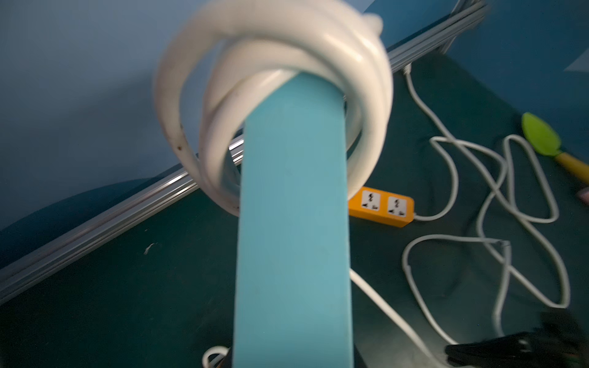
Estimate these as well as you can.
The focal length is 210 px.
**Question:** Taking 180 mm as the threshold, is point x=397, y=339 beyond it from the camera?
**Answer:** Yes.

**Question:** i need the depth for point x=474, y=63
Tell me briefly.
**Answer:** 536 mm.

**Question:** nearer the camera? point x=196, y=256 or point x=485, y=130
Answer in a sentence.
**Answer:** Point x=196, y=256 is closer.

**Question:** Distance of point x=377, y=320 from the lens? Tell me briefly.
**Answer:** Close to 348 mm.

